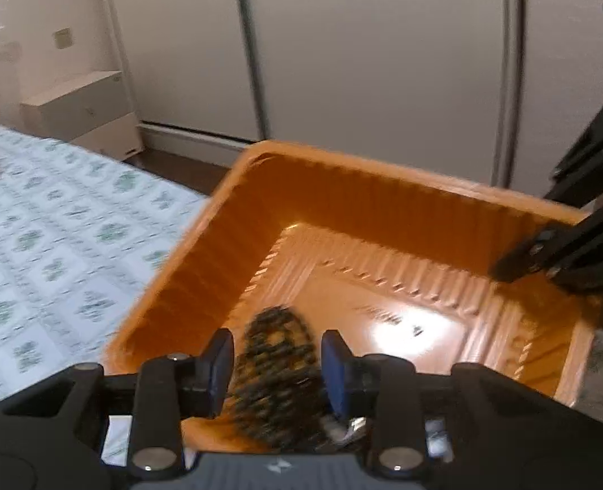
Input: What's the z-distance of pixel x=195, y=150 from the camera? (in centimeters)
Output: 174.7 centimeters
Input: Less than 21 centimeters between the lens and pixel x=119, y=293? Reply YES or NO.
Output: NO
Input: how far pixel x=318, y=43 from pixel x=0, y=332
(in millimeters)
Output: 1137 millimeters
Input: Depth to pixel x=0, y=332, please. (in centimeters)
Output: 34.0 centimeters
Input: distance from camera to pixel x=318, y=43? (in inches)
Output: 45.9 inches
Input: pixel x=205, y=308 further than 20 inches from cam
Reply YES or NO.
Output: NO
